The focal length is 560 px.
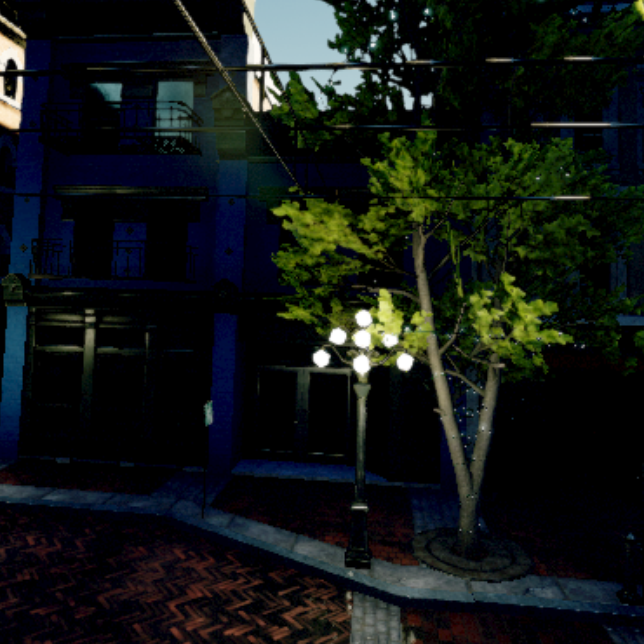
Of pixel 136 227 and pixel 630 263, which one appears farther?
pixel 136 227

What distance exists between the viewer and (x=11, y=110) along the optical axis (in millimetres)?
14972

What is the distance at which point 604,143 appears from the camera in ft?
40.3

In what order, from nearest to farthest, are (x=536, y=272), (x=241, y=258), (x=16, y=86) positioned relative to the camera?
1. (x=536, y=272)
2. (x=241, y=258)
3. (x=16, y=86)

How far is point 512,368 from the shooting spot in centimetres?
932

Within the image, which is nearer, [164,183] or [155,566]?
[155,566]

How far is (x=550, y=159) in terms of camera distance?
292 inches

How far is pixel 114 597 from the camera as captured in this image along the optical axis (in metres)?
7.75

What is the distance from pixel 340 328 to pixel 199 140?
6466mm

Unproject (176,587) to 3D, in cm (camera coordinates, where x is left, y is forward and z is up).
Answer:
(202, 808, -358)

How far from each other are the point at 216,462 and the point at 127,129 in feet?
32.8

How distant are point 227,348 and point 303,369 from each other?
203 cm

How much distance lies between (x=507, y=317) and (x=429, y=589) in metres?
3.81

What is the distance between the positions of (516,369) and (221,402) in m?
6.35

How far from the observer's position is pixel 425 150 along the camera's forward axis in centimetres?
685

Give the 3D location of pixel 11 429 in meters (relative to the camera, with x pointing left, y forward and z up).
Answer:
(7.19, 13.04, -2.39)

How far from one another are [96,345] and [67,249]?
7.94 ft

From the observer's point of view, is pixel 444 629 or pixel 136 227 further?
pixel 136 227

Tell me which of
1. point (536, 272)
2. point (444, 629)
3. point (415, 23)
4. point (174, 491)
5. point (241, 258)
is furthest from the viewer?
point (241, 258)

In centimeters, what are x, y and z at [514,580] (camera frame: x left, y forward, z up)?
(-269, 839, -357)

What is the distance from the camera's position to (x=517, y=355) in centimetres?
781

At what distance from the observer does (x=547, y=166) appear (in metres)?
7.50

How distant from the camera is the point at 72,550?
9.03 meters
